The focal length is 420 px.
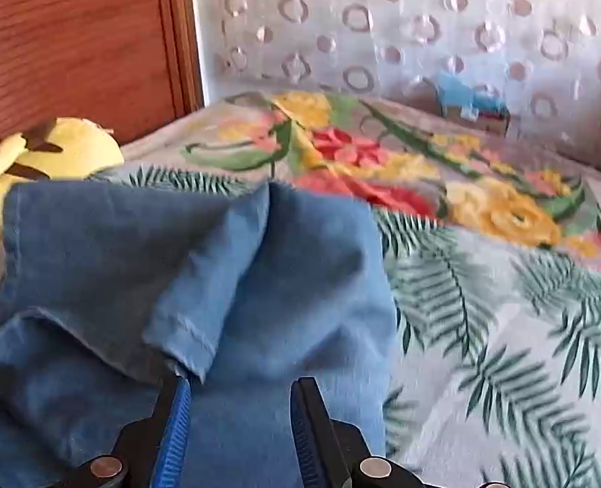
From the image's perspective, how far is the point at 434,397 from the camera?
0.235m

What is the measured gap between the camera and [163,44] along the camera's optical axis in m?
1.106

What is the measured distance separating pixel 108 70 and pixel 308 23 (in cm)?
121.3

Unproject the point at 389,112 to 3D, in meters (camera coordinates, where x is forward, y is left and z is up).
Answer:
(1.275, -0.291, 0.422)

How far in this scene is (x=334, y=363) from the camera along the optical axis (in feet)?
0.654

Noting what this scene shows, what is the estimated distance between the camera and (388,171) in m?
1.023

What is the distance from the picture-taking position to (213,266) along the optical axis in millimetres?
194

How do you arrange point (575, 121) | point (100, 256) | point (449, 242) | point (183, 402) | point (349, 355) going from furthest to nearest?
point (575, 121) → point (449, 242) → point (100, 256) → point (349, 355) → point (183, 402)

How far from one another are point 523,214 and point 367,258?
0.847m

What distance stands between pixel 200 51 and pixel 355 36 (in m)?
0.861

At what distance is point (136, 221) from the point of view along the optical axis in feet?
0.811

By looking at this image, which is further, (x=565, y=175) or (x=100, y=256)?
(x=565, y=175)

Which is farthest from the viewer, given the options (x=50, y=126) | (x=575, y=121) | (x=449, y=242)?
(x=575, y=121)

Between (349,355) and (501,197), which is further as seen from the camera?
(501,197)

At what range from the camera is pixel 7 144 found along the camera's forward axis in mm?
550

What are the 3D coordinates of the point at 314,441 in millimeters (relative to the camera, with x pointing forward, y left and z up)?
(88, -4, -45)

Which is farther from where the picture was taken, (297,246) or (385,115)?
(385,115)

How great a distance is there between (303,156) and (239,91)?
52.94 inches

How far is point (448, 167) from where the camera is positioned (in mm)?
1061

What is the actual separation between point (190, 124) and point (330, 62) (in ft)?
3.484

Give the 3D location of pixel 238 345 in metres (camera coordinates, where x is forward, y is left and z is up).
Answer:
(0.193, 0.029, -0.048)

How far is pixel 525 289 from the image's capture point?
1.020 ft

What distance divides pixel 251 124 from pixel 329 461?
1107 mm
